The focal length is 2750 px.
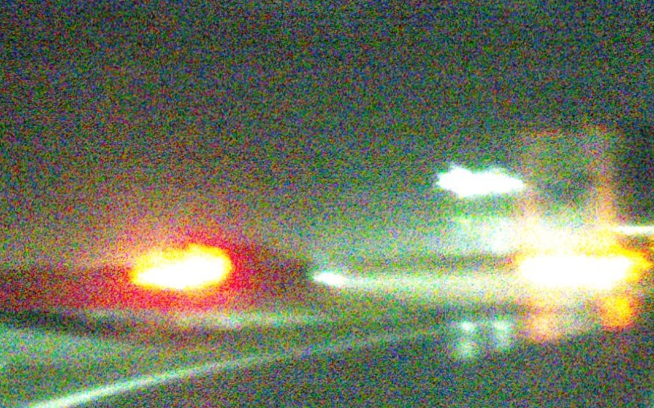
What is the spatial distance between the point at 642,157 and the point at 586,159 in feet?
5.65

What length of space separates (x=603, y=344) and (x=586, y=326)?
1.86ft

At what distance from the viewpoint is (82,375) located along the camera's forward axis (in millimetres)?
26230

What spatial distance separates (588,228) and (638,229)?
141 cm

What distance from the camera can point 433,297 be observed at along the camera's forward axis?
4545 cm

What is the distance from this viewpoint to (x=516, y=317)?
63.2 m

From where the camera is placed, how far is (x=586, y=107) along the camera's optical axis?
61.8m

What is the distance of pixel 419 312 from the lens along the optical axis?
45021mm

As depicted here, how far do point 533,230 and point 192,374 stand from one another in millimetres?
36474

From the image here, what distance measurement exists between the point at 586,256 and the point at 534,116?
11.4ft

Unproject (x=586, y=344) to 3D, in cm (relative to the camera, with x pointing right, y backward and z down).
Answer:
(585, -6203, 316)

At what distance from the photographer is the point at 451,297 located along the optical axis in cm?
4529

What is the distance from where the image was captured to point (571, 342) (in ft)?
204

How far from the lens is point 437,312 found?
45.0m

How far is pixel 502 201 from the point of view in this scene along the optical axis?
63203mm

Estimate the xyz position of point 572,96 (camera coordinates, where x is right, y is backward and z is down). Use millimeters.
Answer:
(5541, -62183, -2396)

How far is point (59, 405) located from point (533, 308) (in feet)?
137

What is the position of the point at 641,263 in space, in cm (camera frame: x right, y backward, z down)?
(710, -6213, 134)
